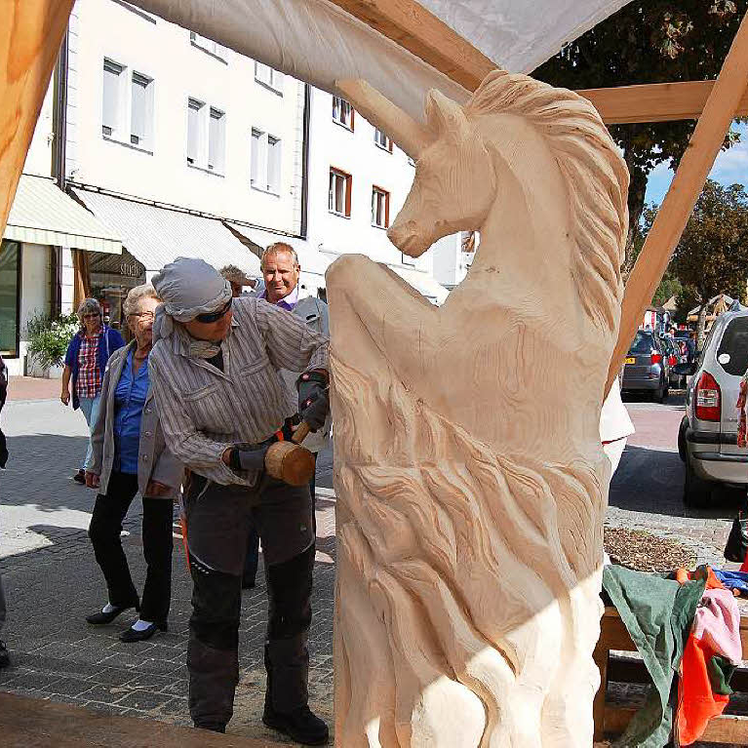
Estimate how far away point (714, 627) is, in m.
3.00
